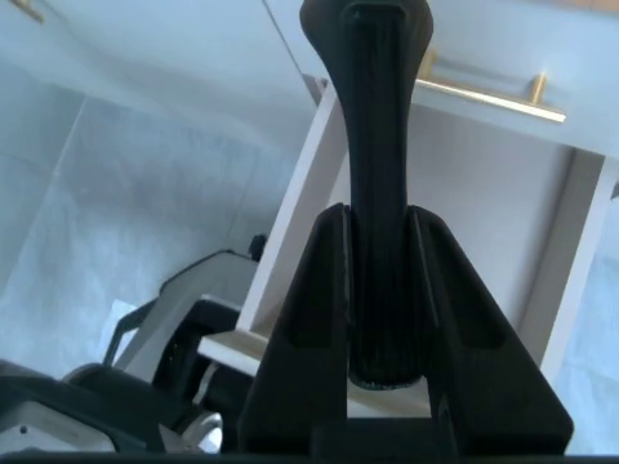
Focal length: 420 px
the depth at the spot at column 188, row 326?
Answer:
33.2 in
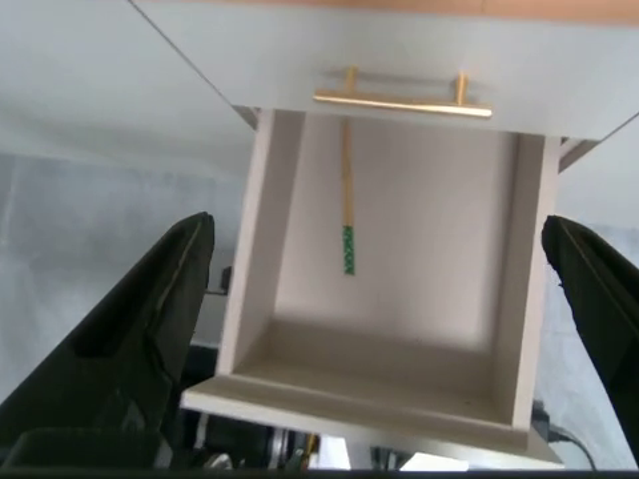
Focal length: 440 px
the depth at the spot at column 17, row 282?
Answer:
48.4 in
